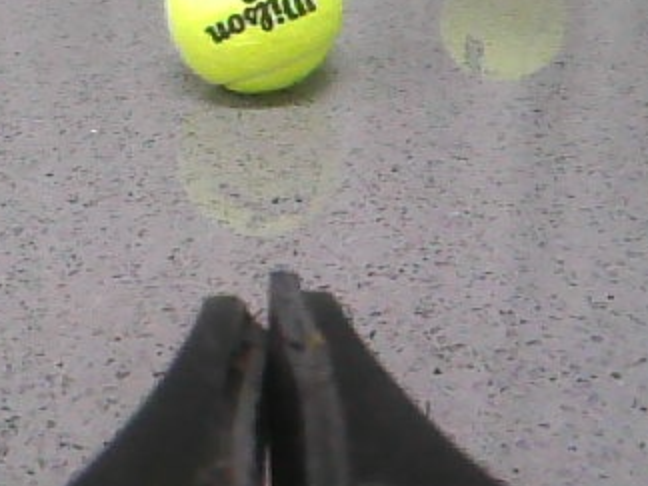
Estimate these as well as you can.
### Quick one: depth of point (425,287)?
About 0.266 meters.

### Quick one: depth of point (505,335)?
About 0.249 meters.

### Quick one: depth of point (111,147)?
About 0.336 meters.

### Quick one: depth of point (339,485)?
About 0.075 meters.

